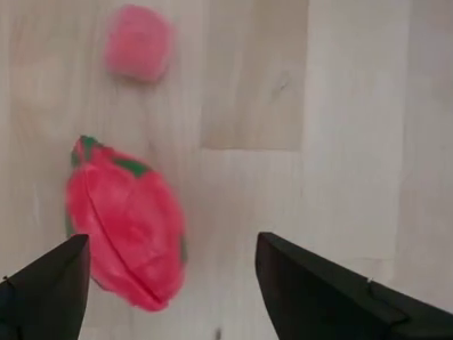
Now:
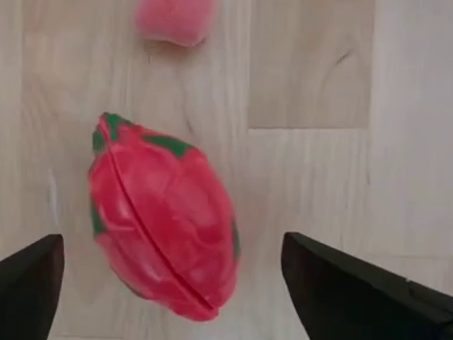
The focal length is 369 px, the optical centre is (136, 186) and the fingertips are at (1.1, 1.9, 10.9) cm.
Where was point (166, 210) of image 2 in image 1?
[126, 220]
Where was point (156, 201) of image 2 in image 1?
[118, 213]
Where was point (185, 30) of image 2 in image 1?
[146, 68]
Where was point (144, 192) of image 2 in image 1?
[108, 205]
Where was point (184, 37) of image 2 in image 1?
[145, 74]
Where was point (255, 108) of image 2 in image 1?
[206, 132]
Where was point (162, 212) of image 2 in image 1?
[122, 222]
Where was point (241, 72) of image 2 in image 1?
[194, 101]
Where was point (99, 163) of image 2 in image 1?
[74, 179]
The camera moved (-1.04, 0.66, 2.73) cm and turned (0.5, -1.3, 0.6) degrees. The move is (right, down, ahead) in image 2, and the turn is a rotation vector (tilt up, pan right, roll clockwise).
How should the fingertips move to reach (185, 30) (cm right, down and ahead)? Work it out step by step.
Same point in image 1: (146, 68)
Lens distortion: small
With the camera's turn undone = (146, 68) rotated by (-0.5, 1.3, -0.6) degrees = (153, 71)
Shift in y = 71 - 30 = 41 px
Pixels from centre = 71 - 186 = -115 px
Depth = (focal length × move down - pixels from centre × move ahead) / shift = (369 × 0.66 - (-115) × 2.73) / 41 = (243.54 - (-313.95)) / 41 = 557.49 / 41 = 13.6 cm
Right of the camera = (x - centre x) × depth / focal length = (185 - 136) × 13.6 / 369 = 1.8 cm
Down from the camera = (y - centre y) × depth / focal length = (30 - 186) × 13.6 / 369 = -5.7 cm
From the fingertips = (right, down, depth) - fingertips = (1.8, -5.7, 13.6) - (1.1, 1.9, 10.9) = (0.7, -7.6, 2.7) cm
If I closed now, would that point be between the fingertips? no
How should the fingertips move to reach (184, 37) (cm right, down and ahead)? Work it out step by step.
Same point in image 1: (145, 74)
Lens distortion: small
With the camera's turn undone = (145, 74) rotated by (-0.5, 1.3, -0.6) degrees = (152, 77)
Shift in y = 77 - 37 = 40 px
Pixels from centre = 77 - 186 = -109 px
Depth = (focal length × move down - pixels from centre × move ahead) / shift = (369 × 0.66 - (-109) × 2.73) / 40 = (243.54 - (-297.57)) / 40 = 541.11 / 40 = 13.5 cm
Right of the camera = (x - centre x) × depth / focal length = (184 - 136) × 13.5 / 369 = 1.8 cm
Down from the camera = (y - centre y) × depth / focal length = (37 - 186) × 13.5 / 369 = -5.5 cm
From the fingertips = (right, down, depth) - fingertips = (1.8, -5.5, 13.5) - (1.1, 1.9, 10.9) = (0.7, -7.4, 2.6) cm
If I closed now, would that point be between the fingertips? no
